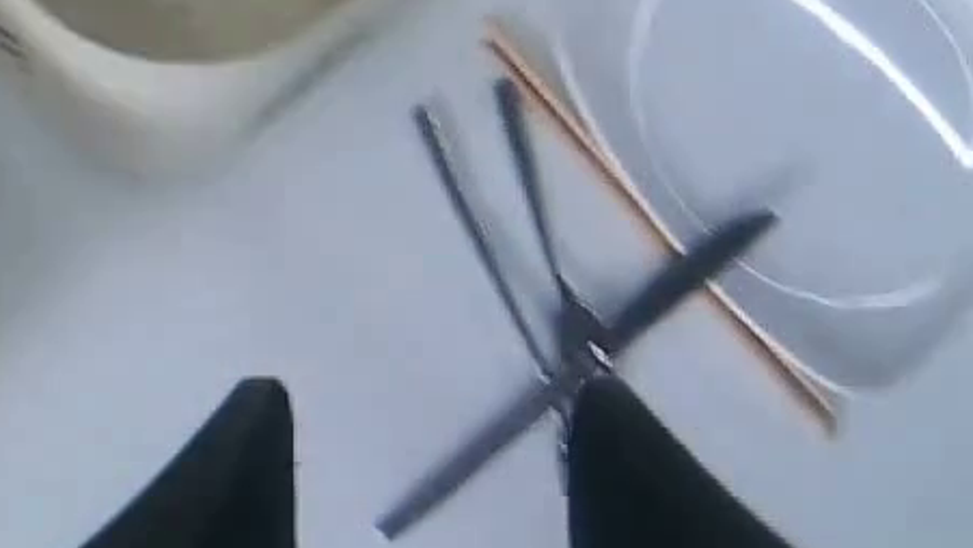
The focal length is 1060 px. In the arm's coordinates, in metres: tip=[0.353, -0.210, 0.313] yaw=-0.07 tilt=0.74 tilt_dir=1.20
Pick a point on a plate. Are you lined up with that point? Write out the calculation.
Plate: at (795, 52)
Going straight down, the gripper lands at: (211, 523)
Error right in the image: about 0.265 m
Error up in the image: about 0.219 m
Image right, in the arm's axes = (cos(yaw), sin(yaw)) = (cos(-0.07), sin(-0.07)) = (0.998, -0.070)
Image up, in the arm's axes = (-sin(yaw), cos(yaw)) = (0.070, 0.998)
Move = error right * image right + error up * image up = 0.265 * (0.998, -0.070) + 0.219 * (0.070, 0.998) = (0.280, 0.200) m
New position = tip + move = (0.353, -0.210) + (0.280, 0.200) = (0.633, -0.010) m
Distance to move = sqrt(0.280^2 + 0.200^2) = 0.344 m
Lined up (within 0.02 m)? 0.344 >= 0.02, so no
